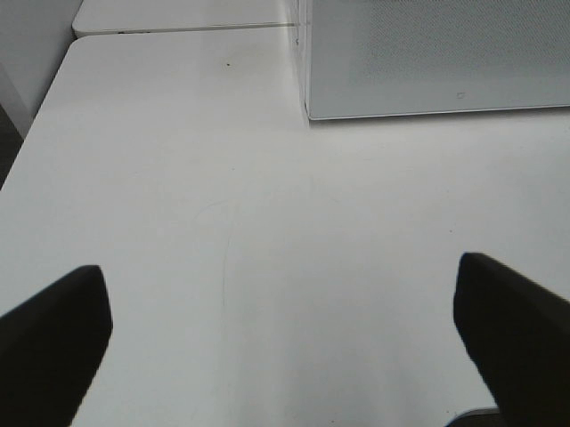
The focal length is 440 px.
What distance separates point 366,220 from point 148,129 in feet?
0.953

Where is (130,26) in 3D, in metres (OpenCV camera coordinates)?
(-0.245, -0.270, 0.711)

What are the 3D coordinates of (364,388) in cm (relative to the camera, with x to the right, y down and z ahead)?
(6.2, 14.9, 33.8)

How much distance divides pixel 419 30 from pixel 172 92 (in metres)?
0.325

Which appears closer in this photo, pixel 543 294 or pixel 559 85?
pixel 543 294

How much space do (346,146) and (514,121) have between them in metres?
0.209

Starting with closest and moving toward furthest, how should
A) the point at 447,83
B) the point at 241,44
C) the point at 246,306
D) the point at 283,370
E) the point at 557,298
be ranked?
the point at 557,298, the point at 283,370, the point at 246,306, the point at 447,83, the point at 241,44

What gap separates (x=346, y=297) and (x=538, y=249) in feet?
0.623

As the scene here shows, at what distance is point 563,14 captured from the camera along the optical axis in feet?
1.444

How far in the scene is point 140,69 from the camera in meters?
0.632

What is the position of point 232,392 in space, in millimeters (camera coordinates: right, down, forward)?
(-39, 152, 338)

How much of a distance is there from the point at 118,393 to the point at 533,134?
19.98 inches

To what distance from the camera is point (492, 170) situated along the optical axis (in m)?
0.484

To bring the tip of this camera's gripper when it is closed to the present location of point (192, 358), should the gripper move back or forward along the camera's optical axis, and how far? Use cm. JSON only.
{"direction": "forward", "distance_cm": 23.5}

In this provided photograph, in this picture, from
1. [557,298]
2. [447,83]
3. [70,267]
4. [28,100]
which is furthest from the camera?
[28,100]

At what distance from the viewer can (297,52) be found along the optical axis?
63.0cm

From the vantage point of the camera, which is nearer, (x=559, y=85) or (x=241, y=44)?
(x=559, y=85)

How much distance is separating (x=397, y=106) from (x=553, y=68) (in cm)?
16.9

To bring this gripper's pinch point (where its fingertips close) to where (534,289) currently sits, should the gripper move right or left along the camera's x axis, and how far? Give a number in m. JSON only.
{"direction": "right", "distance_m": 0.055}

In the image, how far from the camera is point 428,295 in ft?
1.271

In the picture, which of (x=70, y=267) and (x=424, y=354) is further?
(x=70, y=267)

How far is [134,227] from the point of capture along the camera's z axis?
0.445 meters

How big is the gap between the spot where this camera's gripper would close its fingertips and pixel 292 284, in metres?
0.281

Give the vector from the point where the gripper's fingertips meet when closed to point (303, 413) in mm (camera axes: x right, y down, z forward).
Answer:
(15, 130, 207)

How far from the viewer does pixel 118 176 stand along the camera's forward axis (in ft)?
1.618

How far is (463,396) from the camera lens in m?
0.333

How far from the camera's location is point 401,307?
0.381 metres
